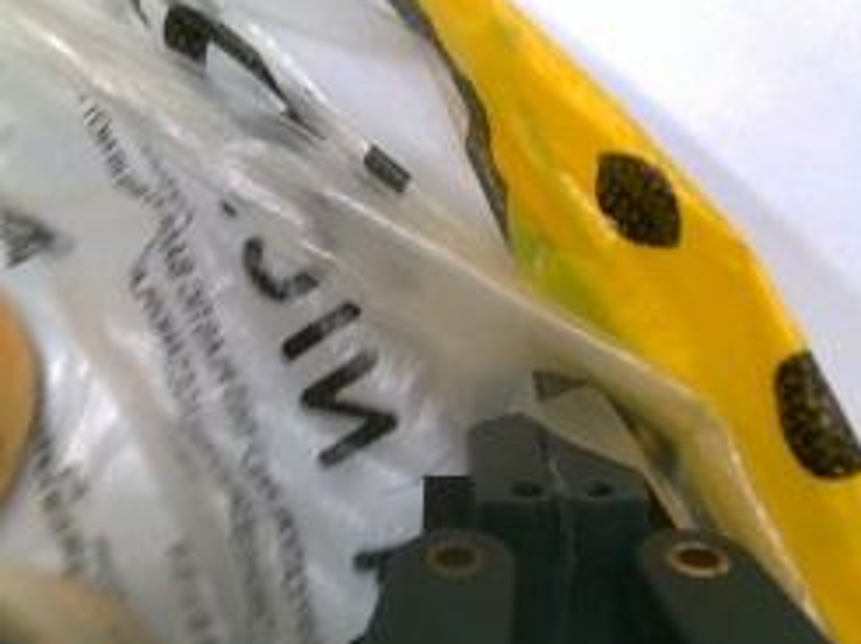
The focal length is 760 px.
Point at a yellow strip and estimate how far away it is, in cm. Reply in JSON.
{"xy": [701, 302], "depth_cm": 9.4}
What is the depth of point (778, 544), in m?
0.091
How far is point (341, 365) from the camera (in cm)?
10.7
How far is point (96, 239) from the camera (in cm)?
12.1
